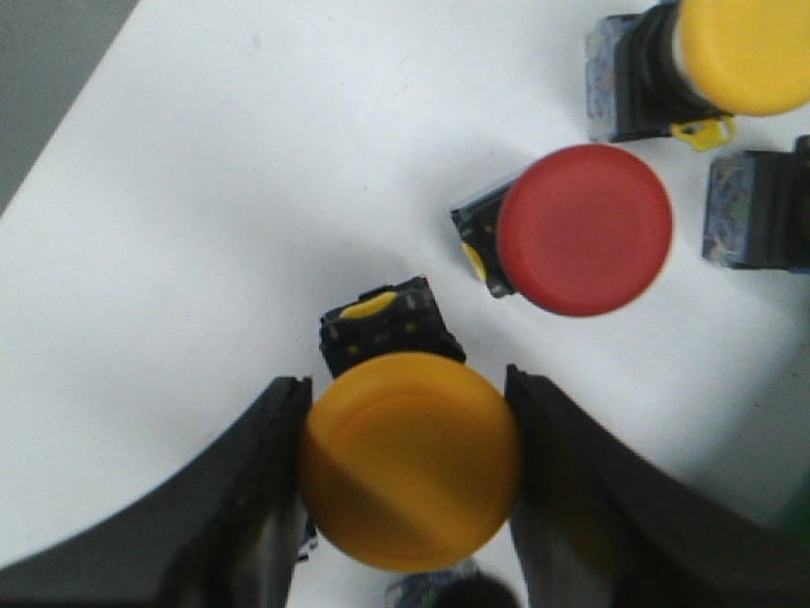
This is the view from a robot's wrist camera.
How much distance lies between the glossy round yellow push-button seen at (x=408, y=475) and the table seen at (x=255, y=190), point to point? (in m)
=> 0.124 m
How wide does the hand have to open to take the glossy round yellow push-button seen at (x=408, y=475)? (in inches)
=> 1.5 in
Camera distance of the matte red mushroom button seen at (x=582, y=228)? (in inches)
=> 5.3 in
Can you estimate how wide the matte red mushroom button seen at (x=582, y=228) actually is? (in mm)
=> 37 mm
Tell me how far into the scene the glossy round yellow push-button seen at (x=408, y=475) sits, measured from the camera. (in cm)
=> 10.6 cm
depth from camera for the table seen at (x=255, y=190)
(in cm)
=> 20.2 cm
